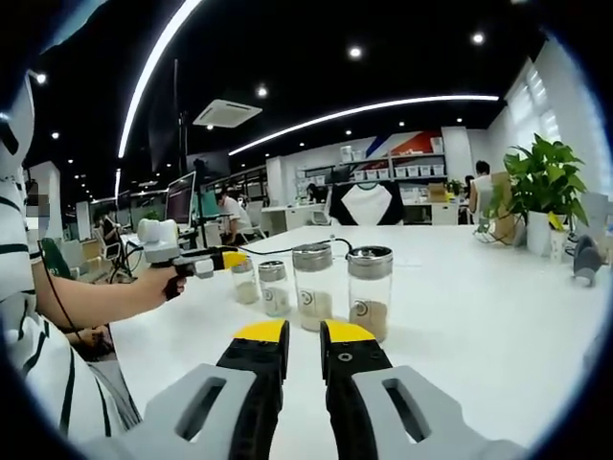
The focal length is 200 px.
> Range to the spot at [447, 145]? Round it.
12 ft
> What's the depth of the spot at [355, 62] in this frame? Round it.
7 ft
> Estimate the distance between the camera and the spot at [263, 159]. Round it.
19 ft
